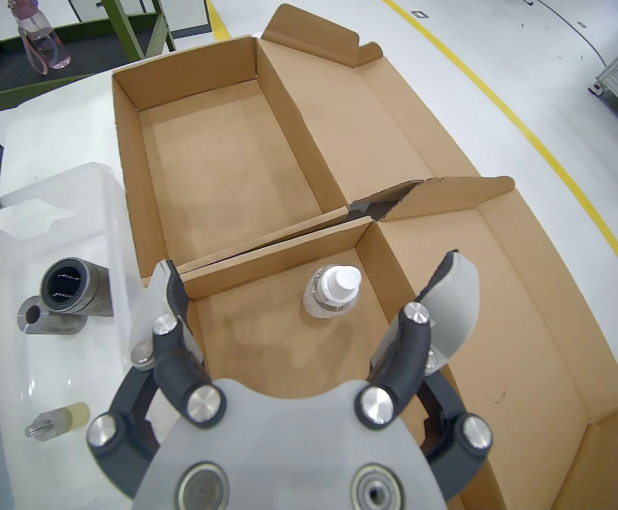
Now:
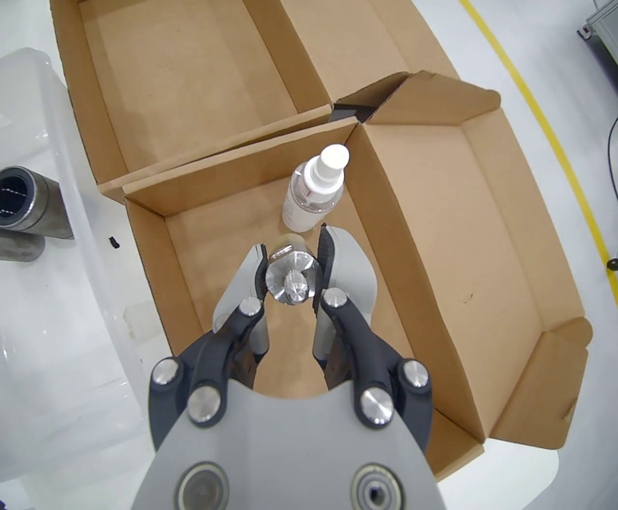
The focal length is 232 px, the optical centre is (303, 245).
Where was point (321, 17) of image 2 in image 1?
[339, 127]
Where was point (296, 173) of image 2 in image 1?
[315, 275]
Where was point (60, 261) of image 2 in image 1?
[98, 337]
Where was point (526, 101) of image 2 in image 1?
[545, 159]
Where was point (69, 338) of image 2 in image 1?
[94, 415]
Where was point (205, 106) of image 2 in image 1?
[239, 201]
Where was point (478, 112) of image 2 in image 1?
[492, 194]
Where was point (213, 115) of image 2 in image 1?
[244, 208]
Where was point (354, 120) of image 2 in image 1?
[369, 220]
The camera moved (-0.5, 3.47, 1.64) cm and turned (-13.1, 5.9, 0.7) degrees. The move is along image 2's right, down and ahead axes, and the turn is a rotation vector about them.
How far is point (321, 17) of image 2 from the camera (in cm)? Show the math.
Same point in image 1: (339, 127)
Lens distortion: too large to triangulate
Depth ≈ 24.0 cm
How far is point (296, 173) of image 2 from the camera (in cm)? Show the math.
Same point in image 1: (315, 275)
Lens distortion: small
Corrected for the turn = (315, 275) rotated by (13.1, -5.9, -0.7) degrees = (291, 222)
Parallax in y = 222 − 173 = 49 px
Pixels from centre = 222 − 245 = -23 px
Depth = (focal length × move down − pixels from centre × move ahead) ÷ parallax = (232 × 3.47 − (-23) × 1.64) ÷ 49 = (805.04 − (-37.72)) ÷ 49 = 842.76 ÷ 49 = 17.2 cm
